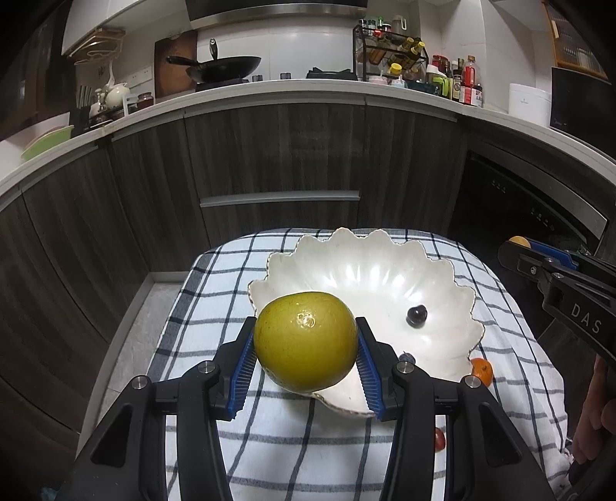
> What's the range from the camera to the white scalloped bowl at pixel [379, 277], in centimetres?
35.9cm.
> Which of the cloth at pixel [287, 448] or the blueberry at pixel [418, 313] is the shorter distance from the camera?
The cloth.
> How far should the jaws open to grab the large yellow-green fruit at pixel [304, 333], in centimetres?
4.3cm.
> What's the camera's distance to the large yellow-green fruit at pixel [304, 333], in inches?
3.3in.
